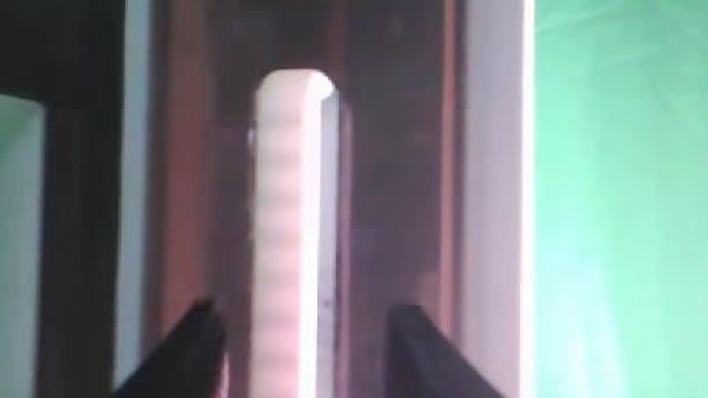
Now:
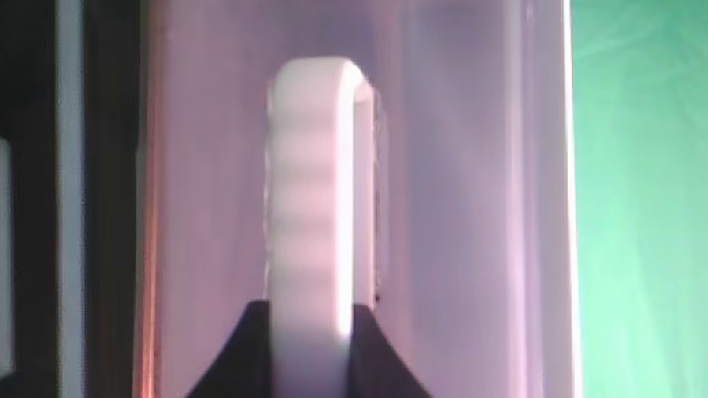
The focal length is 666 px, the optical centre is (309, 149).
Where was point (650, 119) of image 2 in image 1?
[620, 102]
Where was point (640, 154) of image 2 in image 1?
[608, 142]
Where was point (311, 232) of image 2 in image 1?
moved
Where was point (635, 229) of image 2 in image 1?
[599, 227]
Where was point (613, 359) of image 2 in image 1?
[569, 374]
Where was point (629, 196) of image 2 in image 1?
[594, 190]
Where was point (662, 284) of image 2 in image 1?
[627, 290]
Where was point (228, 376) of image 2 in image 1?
on the gripper
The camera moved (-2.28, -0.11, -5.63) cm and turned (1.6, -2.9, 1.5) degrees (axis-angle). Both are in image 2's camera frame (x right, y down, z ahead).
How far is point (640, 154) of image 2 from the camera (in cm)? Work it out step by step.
Match in image 1: (608, 142)
Lens distortion: small
Without the rotation = (608, 142) rotated by (-1.6, 2.9, -1.5) degrees = (649, 152)
Shift in x = 649 - 640 = 9 px, too small to triangulate
Depth: about 39.0 cm
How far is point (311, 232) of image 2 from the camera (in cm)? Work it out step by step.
Match in image 1: it moved, so can't triangulate
Depth: about 9.3 cm
